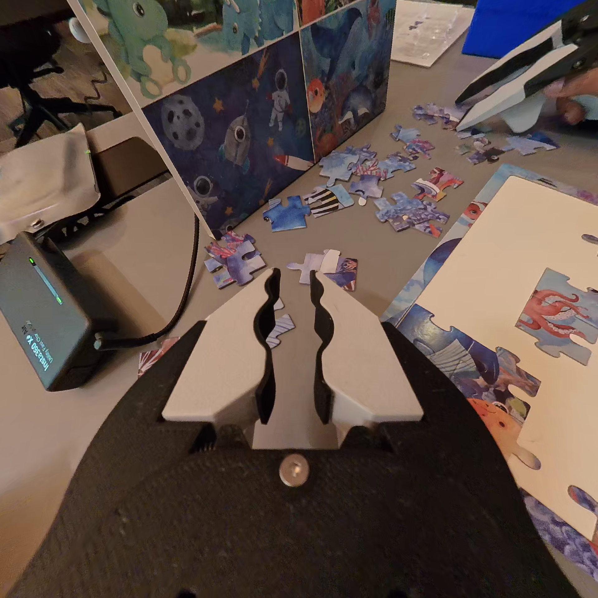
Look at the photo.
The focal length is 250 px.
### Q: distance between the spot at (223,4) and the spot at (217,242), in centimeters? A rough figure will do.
Around 16 centimeters, point to point.

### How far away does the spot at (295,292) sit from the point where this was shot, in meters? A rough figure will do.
0.21 meters or so.

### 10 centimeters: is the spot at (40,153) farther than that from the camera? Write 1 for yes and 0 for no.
1

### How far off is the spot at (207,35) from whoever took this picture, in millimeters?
Estimated at 162 millimeters.

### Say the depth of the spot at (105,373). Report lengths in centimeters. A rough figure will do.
That's 19 centimeters.

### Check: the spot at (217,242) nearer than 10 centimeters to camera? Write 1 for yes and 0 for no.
0

